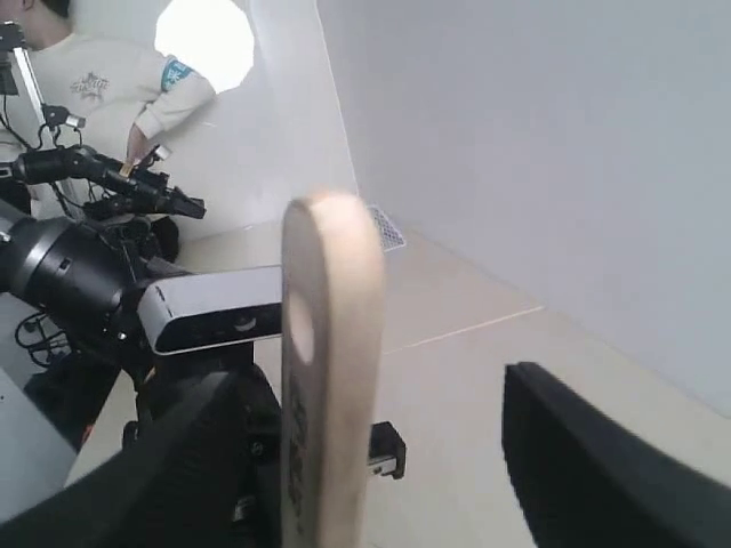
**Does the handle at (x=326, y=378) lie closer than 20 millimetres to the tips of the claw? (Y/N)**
N.

